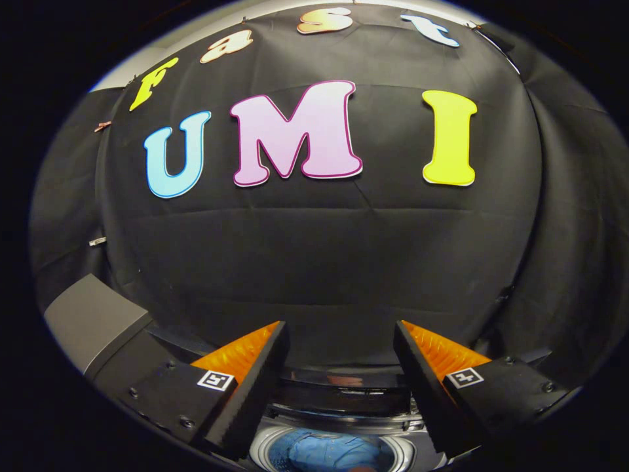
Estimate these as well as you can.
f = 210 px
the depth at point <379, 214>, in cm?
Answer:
54.9 centimetres
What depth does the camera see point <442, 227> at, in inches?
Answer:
20.6 inches
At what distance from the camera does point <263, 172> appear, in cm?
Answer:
57.0 centimetres
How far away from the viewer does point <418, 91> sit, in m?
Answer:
0.402 metres
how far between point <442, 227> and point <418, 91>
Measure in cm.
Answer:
45.7 centimetres
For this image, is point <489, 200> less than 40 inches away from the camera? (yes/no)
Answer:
Yes
